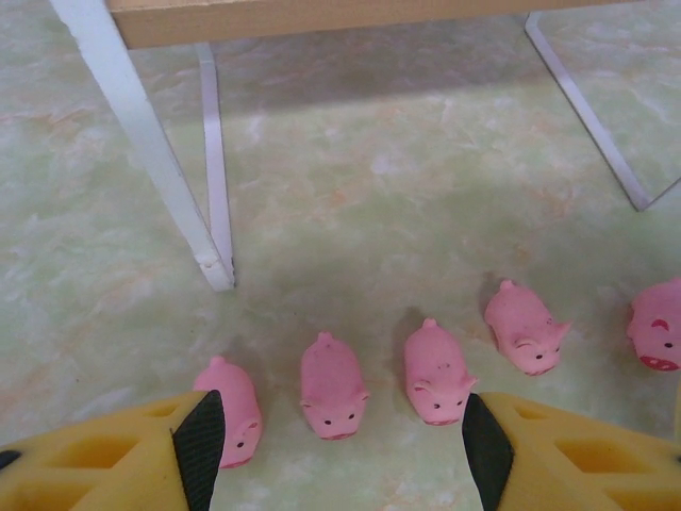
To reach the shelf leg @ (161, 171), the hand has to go left.
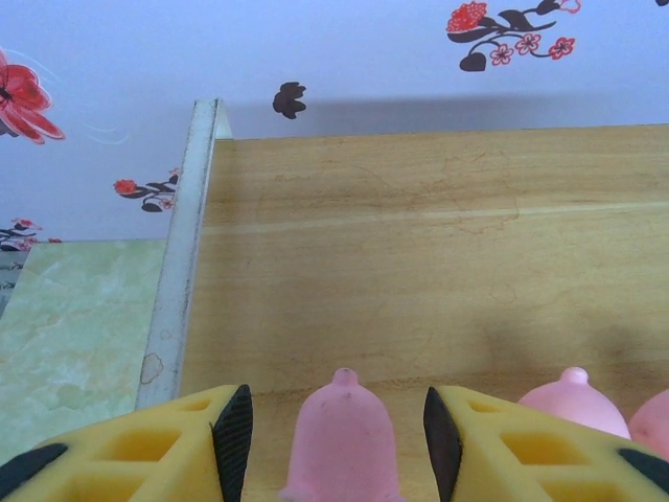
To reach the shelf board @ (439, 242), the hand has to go right.
